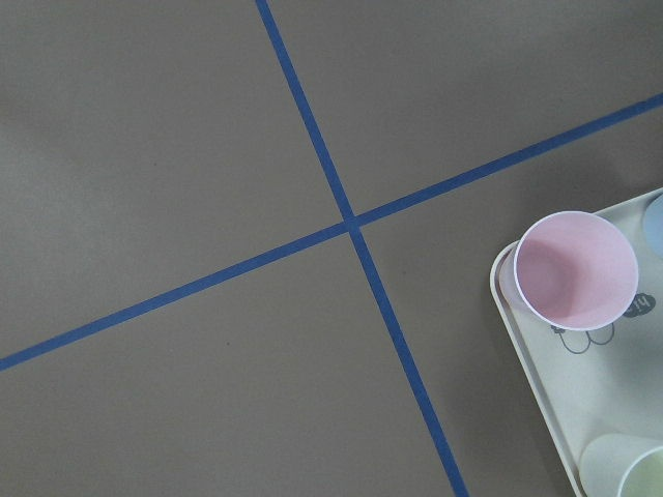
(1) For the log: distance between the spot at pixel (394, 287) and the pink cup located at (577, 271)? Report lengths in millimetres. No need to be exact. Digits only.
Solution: 141
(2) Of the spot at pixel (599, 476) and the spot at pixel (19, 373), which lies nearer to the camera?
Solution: spot at pixel (599, 476)
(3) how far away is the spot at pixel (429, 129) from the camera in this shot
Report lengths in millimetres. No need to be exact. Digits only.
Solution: 417
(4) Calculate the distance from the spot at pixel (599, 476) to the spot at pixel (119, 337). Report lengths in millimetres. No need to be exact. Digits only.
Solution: 381
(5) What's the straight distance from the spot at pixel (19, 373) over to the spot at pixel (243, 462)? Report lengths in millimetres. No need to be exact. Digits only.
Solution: 214
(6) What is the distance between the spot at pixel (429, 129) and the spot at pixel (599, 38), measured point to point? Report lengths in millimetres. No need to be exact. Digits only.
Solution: 167
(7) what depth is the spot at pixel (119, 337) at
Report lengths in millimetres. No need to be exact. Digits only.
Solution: 415
